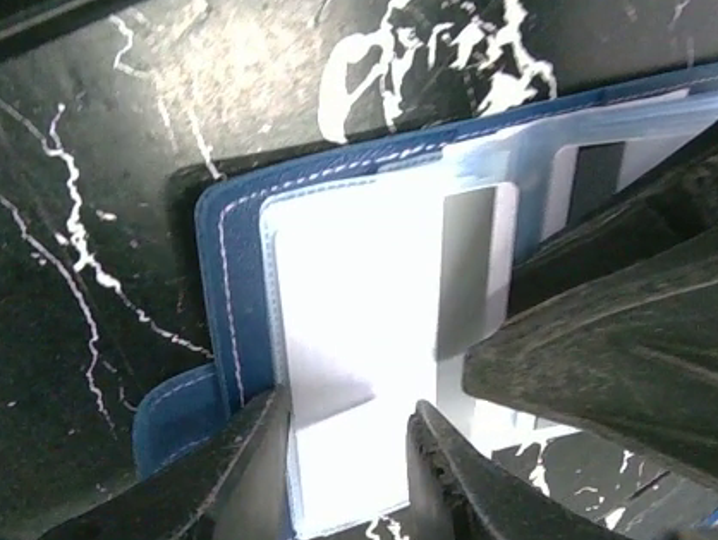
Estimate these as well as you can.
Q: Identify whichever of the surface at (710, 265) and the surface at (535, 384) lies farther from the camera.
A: The surface at (535, 384)
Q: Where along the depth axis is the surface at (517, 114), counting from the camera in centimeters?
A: 15.2 centimetres
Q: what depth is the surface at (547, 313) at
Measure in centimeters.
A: 13.5 centimetres
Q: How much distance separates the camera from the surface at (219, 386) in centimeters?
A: 14.4 centimetres
